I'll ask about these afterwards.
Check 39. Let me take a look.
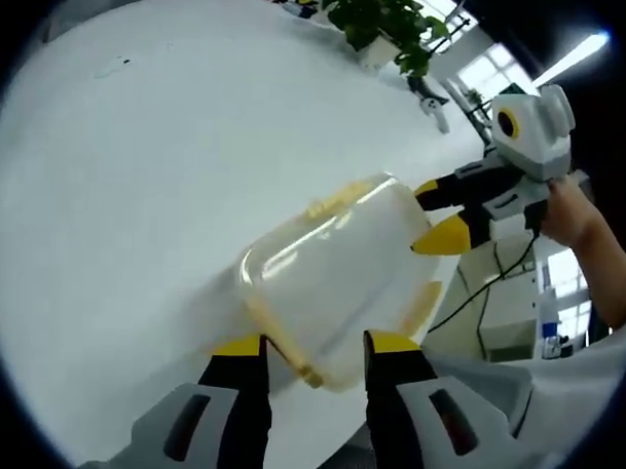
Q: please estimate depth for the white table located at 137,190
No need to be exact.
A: 0.15 m
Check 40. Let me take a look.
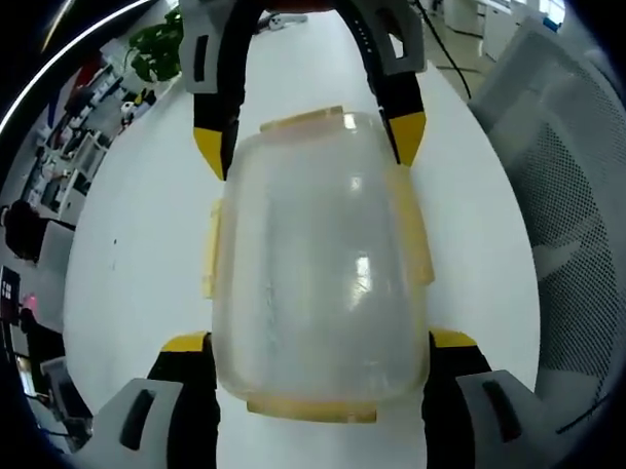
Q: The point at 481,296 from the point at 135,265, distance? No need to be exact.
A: 0.42 m
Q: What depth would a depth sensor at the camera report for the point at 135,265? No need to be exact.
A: 0.25 m
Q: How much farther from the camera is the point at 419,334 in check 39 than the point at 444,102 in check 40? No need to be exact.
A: 0.04 m
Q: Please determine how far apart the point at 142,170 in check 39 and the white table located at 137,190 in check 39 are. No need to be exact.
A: 0.02 m
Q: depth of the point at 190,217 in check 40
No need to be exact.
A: 0.24 m
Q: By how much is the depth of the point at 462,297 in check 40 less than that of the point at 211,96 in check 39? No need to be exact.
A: 0.08 m
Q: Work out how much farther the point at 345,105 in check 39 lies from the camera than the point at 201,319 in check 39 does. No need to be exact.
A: 0.19 m
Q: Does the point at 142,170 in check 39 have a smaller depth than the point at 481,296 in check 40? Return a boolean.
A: false
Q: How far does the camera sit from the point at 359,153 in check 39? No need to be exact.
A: 0.30 m
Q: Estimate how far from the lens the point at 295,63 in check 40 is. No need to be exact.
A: 0.32 m
